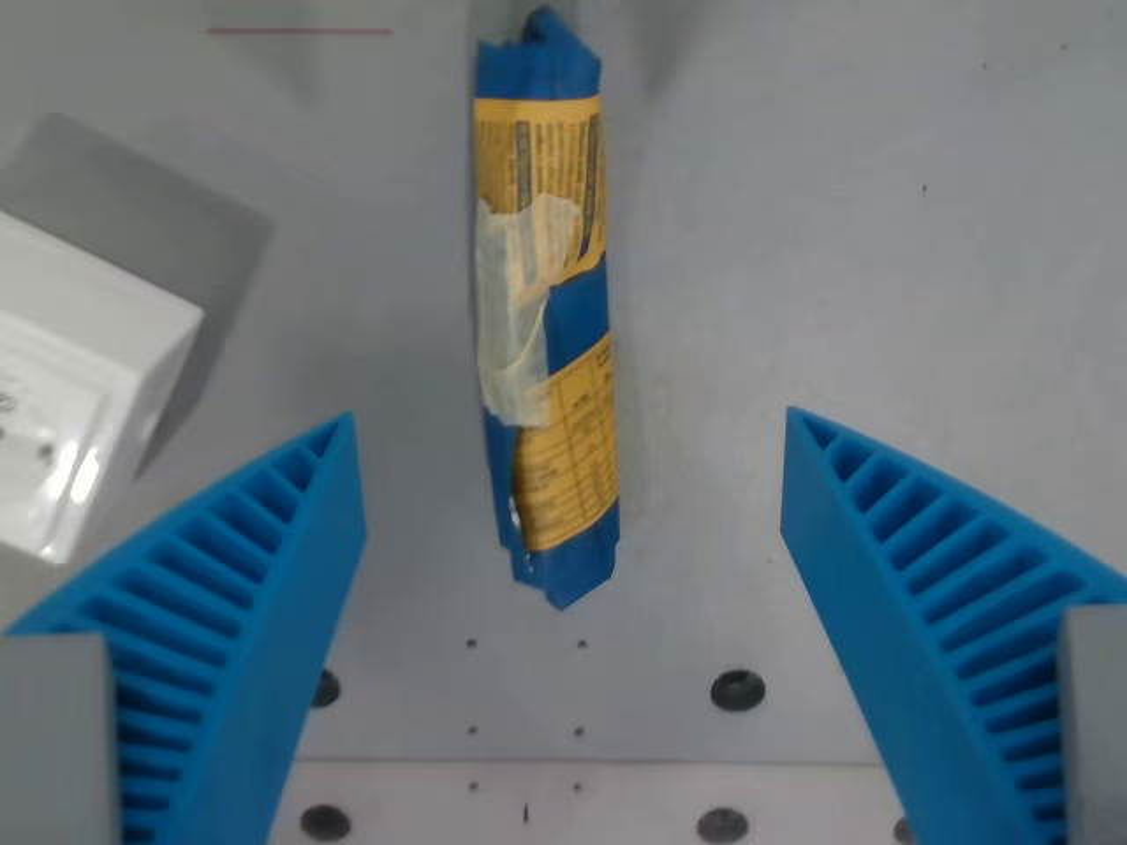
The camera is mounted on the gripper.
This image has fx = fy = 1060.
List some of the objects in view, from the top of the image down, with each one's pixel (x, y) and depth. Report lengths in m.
- blue and yellow wrapper: [541, 157], 0.243 m
- white box: [92, 352], 0.253 m

